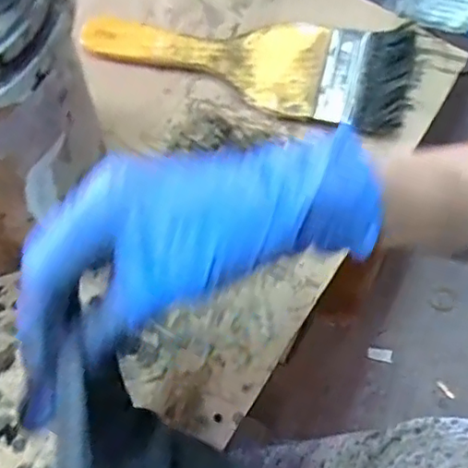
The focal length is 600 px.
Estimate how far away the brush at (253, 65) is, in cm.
45.0
